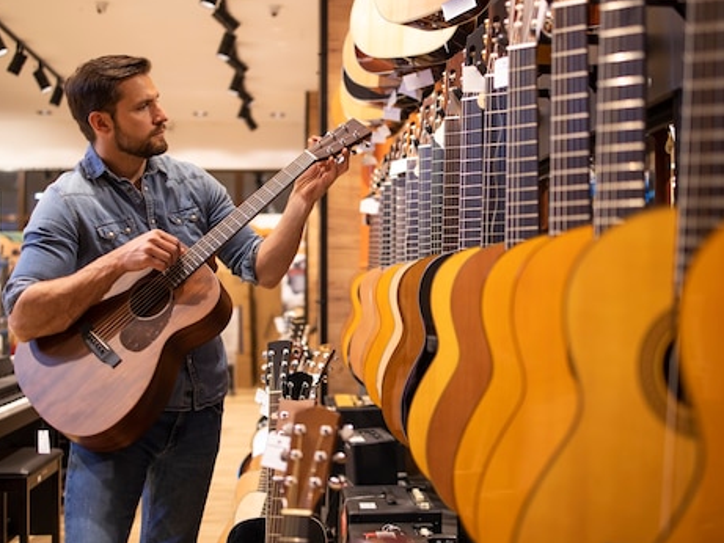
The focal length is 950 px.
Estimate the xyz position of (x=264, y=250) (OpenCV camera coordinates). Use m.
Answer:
(-0.27, -0.06, 2.62)

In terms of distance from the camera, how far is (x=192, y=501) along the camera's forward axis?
99.4 inches

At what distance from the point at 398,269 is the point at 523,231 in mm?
1096

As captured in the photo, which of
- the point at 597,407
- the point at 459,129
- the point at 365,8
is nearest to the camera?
the point at 597,407

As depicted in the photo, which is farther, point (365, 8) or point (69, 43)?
point (69, 43)

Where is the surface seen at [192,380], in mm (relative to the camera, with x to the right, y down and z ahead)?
(-448, 288, 2526)

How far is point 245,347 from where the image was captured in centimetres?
1295

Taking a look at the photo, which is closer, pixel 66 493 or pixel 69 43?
pixel 66 493

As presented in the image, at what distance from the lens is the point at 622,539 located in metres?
1.04

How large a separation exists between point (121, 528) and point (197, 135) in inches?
488

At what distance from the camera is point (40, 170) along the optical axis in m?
14.1

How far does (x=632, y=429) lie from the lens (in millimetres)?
1050

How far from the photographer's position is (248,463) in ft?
15.1

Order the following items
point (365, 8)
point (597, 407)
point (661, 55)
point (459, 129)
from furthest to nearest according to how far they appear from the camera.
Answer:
point (365, 8), point (459, 129), point (661, 55), point (597, 407)

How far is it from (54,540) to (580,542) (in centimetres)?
449

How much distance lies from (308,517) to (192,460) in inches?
25.3

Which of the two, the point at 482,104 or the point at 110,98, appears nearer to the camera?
the point at 482,104

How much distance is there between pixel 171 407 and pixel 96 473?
24 cm

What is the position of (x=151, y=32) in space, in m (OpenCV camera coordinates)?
(-2.11, -2.40, 9.52)

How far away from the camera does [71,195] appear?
2494 mm

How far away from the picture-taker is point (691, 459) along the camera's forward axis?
0.99 metres

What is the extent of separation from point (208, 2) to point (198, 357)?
16.1ft

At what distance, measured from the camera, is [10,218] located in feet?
48.0
